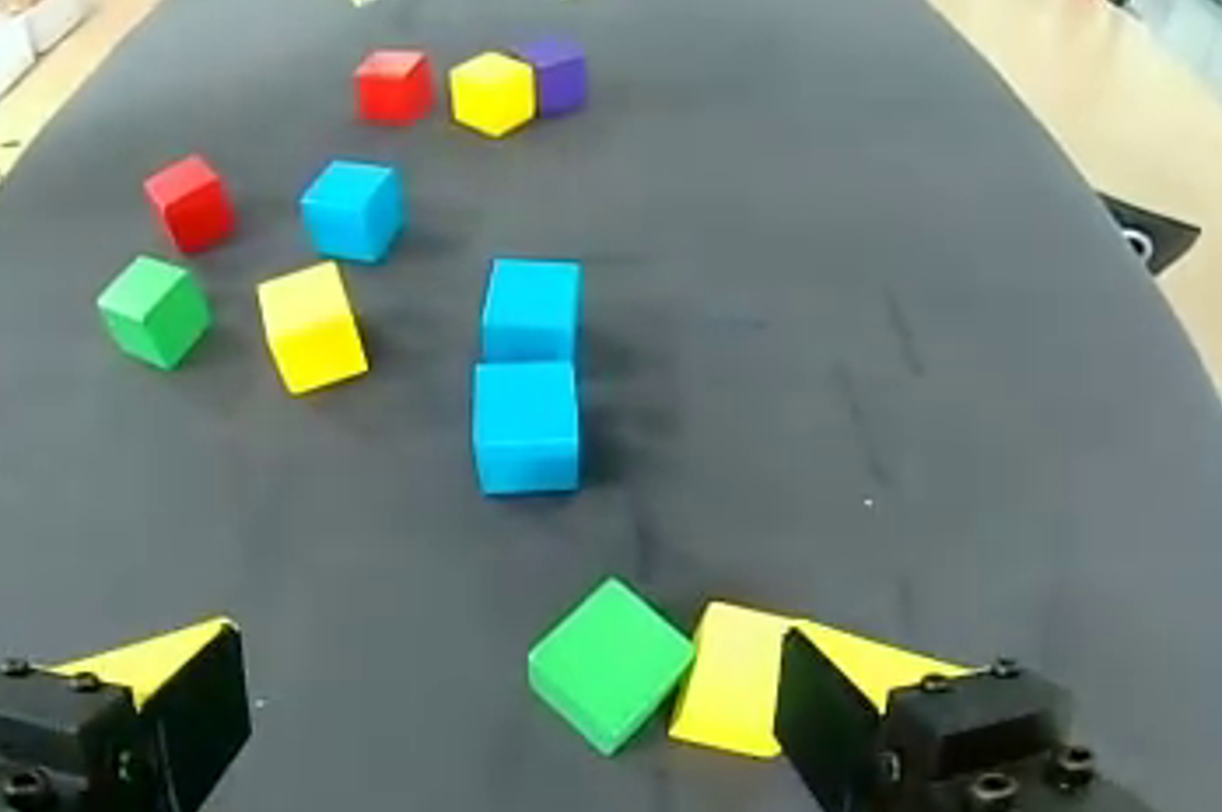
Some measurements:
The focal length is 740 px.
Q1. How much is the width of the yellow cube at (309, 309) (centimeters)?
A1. 2.9 centimeters.

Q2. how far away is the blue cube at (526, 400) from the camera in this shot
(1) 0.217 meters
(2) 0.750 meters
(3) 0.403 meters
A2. 1

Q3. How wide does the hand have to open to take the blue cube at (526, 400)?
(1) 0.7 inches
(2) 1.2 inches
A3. 2

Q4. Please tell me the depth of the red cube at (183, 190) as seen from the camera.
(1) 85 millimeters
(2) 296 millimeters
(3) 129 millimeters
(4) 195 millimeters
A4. 2

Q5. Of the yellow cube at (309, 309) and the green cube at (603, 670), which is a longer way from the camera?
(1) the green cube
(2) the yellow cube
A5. 2

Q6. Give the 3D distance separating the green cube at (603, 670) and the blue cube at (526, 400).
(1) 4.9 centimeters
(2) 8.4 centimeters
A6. 2

